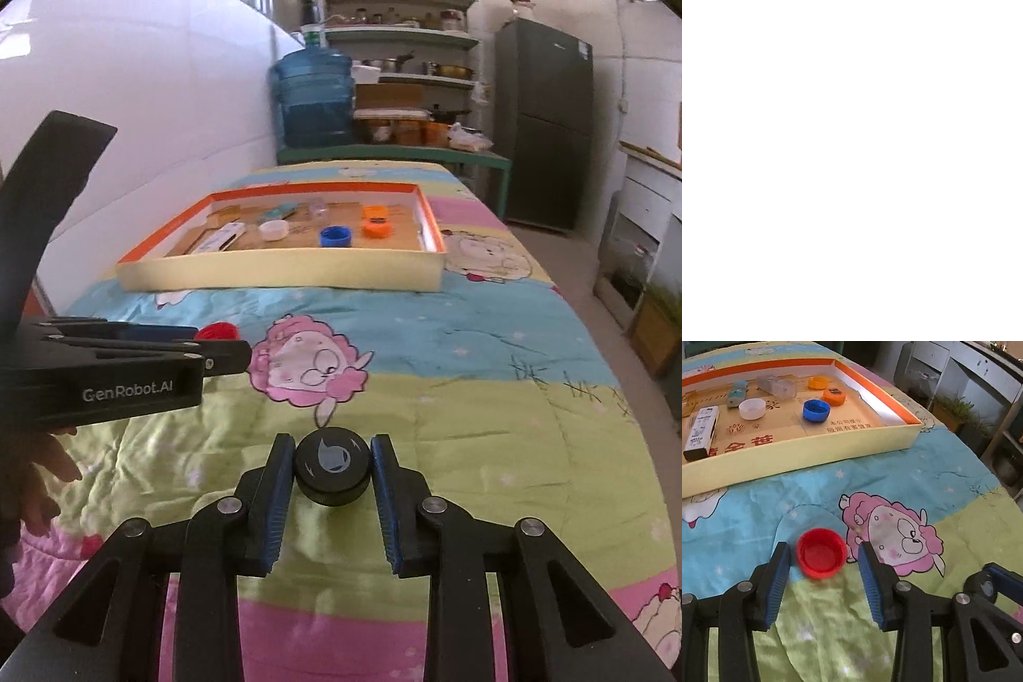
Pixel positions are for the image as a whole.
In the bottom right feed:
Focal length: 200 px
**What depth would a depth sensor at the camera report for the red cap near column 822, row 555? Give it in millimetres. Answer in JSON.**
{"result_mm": 125}

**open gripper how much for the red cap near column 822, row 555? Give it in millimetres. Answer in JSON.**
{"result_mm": 30}

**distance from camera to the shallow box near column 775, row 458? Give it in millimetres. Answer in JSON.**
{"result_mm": 148}

